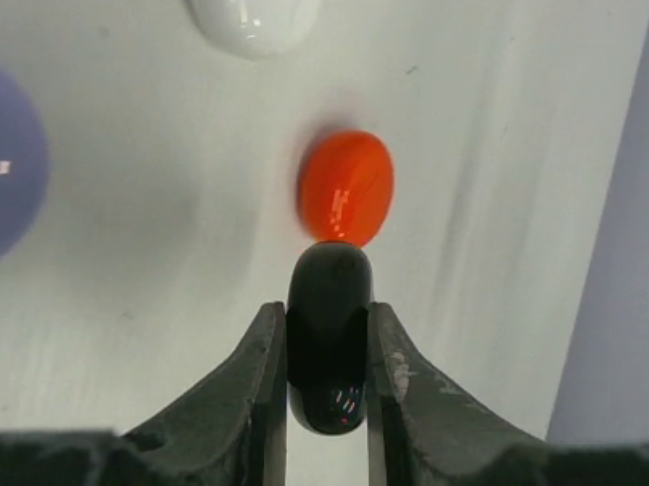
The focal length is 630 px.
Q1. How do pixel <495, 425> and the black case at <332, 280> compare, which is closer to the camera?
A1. Pixel <495, 425>.

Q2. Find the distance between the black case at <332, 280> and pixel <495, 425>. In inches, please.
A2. 2.8in.

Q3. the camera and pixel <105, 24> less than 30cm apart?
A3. Yes.

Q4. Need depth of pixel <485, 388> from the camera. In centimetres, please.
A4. 49.4cm.

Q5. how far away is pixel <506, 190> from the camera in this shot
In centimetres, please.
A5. 43.1cm.

